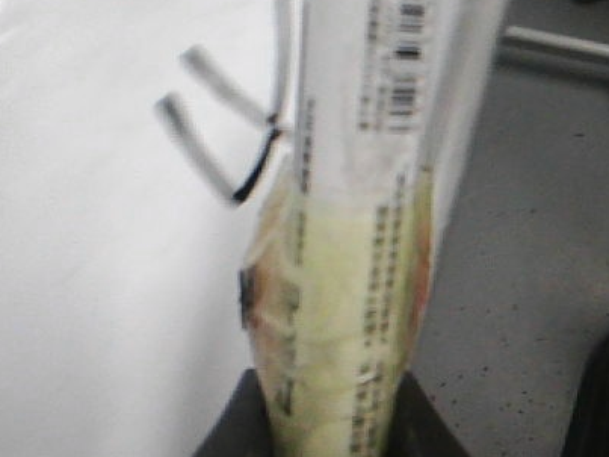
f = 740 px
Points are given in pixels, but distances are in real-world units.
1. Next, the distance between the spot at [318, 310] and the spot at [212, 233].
about 11.6 cm
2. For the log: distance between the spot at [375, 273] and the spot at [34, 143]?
about 11.1 cm
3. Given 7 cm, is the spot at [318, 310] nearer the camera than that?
no
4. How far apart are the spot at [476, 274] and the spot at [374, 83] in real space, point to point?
about 103.4 cm
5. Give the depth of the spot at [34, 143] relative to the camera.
about 17.2 cm
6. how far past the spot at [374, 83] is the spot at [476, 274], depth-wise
about 100.1 cm
